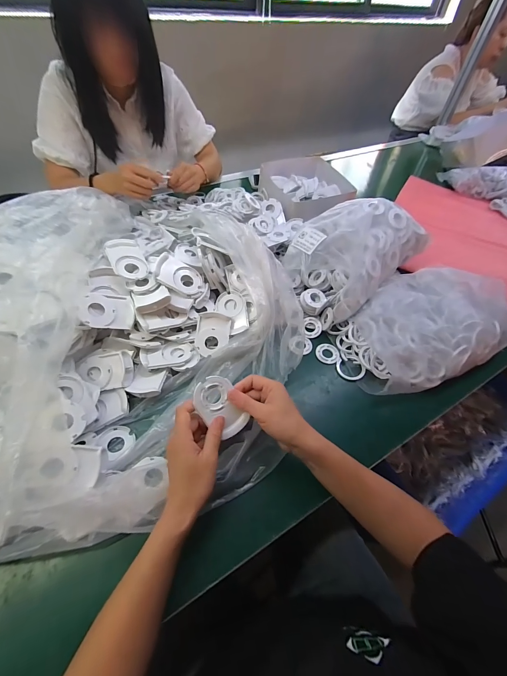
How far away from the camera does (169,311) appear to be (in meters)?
0.506

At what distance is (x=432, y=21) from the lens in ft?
5.492

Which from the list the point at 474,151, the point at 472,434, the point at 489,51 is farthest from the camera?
the point at 489,51

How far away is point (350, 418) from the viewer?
1.519ft

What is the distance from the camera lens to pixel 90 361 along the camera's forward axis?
47.1 centimetres

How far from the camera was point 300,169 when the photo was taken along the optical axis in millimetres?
833

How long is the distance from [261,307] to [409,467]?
0.584 meters

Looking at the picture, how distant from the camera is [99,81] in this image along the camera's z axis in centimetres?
74.3

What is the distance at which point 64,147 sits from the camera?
0.793 m

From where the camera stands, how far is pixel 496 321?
505 mm

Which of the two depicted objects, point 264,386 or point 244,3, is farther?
point 244,3

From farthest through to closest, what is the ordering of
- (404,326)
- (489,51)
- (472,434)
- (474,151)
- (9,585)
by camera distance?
(489,51), (474,151), (472,434), (404,326), (9,585)

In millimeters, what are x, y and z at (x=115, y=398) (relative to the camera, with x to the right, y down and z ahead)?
(-219, 96, 454)

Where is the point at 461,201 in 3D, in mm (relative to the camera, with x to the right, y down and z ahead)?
(643, -422, 878)

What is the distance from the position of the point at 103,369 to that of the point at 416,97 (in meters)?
1.906

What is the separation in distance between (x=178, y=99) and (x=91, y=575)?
3.721 feet

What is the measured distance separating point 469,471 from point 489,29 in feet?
4.956

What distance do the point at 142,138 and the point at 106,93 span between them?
0.450 feet

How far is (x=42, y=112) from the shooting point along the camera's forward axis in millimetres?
755

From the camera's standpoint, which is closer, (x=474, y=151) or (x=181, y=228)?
(x=181, y=228)

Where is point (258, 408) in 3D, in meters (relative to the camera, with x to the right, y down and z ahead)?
(0.007, 0.091, 0.366)

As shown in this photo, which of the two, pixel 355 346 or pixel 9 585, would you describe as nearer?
pixel 9 585

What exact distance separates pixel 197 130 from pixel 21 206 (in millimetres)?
624
